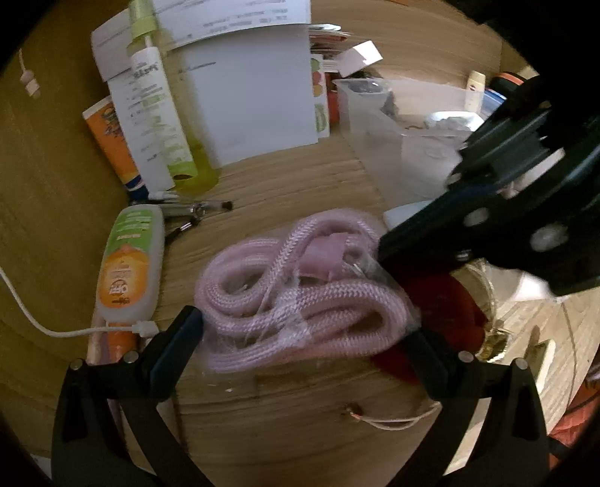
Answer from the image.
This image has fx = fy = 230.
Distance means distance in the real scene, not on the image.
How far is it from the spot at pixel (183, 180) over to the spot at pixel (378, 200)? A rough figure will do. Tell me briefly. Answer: My estimate is 19 centimeters.
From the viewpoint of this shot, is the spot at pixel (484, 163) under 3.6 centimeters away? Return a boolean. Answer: false
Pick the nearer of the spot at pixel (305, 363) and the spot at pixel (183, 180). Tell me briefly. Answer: The spot at pixel (305, 363) is closer to the camera.
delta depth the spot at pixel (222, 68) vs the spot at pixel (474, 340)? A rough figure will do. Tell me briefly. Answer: About 8 centimeters.
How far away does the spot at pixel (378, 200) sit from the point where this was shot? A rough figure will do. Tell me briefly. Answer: It's about 19 centimeters away.
